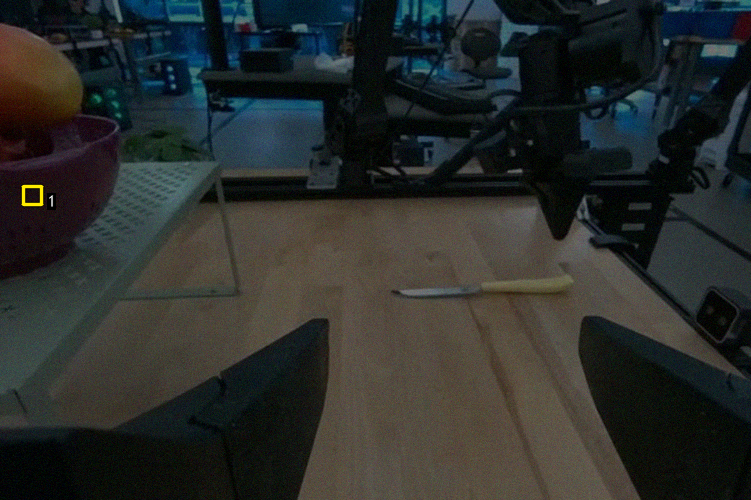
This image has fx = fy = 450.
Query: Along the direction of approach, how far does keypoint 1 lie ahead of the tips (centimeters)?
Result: The axial distance from the jaws to keypoint 1 is 11 cm.
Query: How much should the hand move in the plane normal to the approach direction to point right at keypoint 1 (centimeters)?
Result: The sideways and vertical offset from the gripper's axis to keypoint 1 is 19 cm to the left and 1 cm up.
